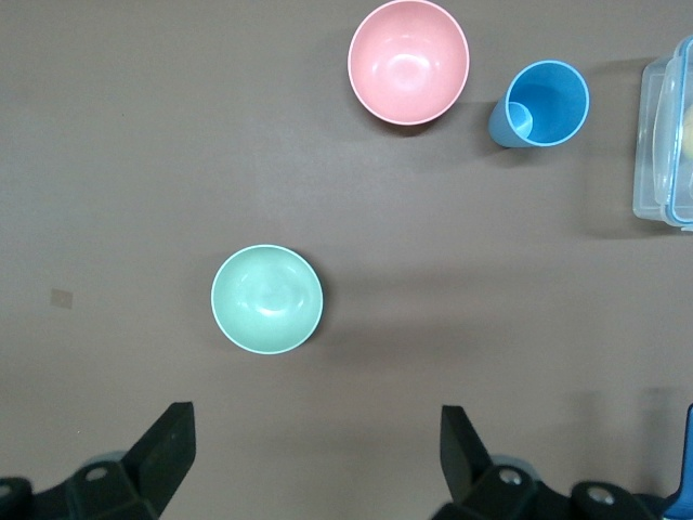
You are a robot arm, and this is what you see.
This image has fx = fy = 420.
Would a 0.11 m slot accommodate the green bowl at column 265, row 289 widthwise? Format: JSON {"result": false}
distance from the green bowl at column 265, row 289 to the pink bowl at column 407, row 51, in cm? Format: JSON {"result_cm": 34.5}
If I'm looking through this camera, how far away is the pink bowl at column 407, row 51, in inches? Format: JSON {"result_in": 19.7}
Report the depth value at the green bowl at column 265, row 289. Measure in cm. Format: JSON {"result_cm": 55.4}
